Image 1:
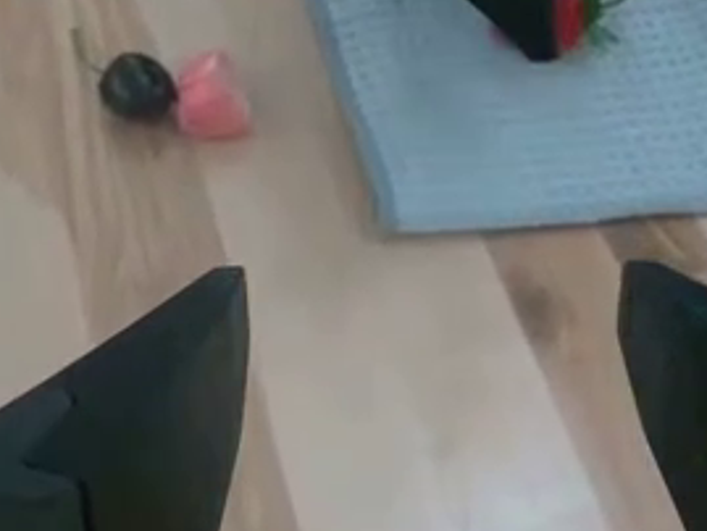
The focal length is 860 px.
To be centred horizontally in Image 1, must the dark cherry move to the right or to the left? Right
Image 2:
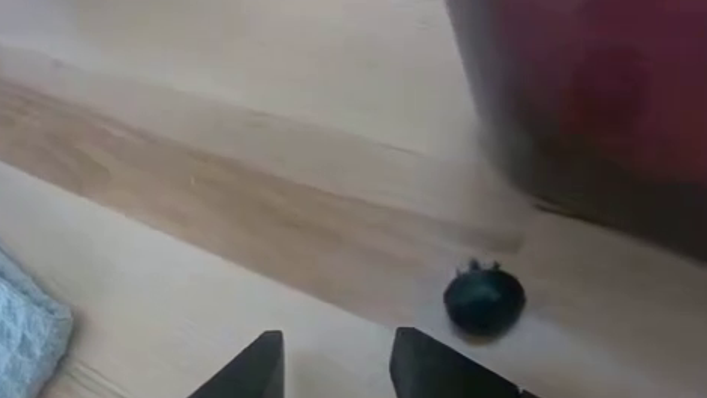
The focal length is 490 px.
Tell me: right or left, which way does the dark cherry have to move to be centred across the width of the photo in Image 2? Left
